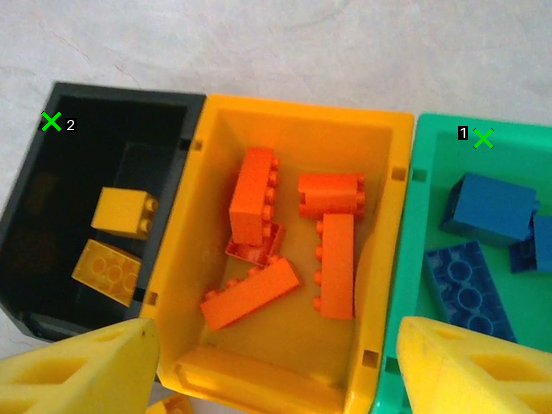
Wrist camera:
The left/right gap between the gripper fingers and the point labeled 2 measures fifteen centimetres to the left.
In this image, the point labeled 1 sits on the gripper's right.
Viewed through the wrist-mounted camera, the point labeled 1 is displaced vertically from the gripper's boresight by three centimetres up.
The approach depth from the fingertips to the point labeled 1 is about ten centimetres.
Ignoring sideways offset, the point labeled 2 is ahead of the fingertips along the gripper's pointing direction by sixteen centimetres.
